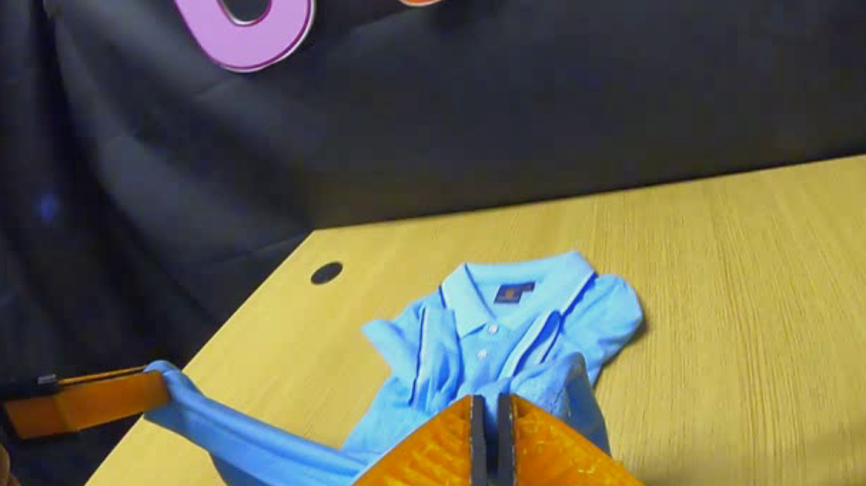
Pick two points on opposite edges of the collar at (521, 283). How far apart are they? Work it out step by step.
Actual size ≈ 15.8 cm
Opposite edges: (445, 303), (590, 266)
Apparent size = √((590 - 445)² + (303 - 266)²) = 150 px
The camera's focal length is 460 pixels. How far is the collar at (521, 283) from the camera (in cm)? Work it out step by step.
Depth = focal length × actual size / apparent size = 460 × 15.8 / 150 = 48.5 cm
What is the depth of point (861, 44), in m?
0.368
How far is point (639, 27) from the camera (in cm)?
44.3
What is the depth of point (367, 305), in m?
0.505
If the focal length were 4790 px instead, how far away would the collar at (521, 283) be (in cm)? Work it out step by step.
Depth = focal length × actual size / apparent size = 4790 × 15.8 / 150 = 504.5 cm
